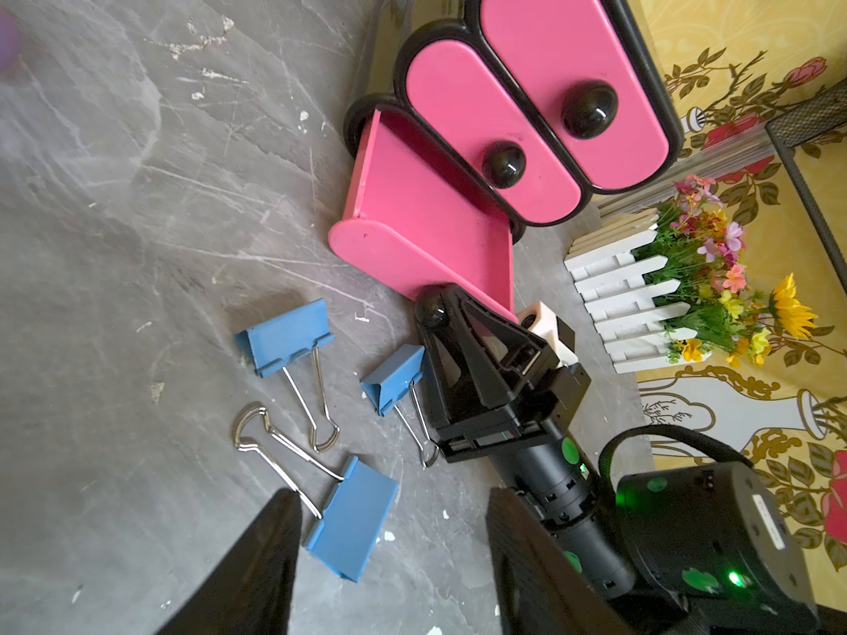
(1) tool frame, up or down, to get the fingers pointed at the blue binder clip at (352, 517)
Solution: The gripper should go down.
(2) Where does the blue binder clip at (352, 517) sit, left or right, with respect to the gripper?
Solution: It's left for the blue binder clip at (352, 517).
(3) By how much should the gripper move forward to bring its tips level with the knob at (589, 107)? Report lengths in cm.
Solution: 17.0 centimetres from the fingertips.
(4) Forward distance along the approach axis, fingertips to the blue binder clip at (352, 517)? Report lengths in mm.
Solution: Approximately 63 millimetres.
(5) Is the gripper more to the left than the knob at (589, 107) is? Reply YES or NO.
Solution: YES.
